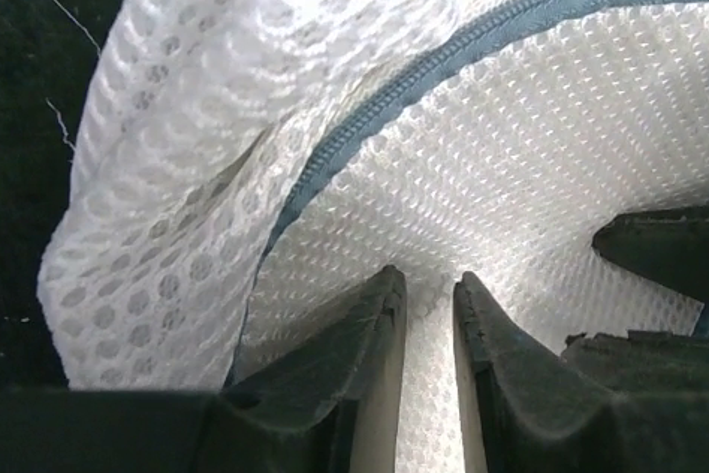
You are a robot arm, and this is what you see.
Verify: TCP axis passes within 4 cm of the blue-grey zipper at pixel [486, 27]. no
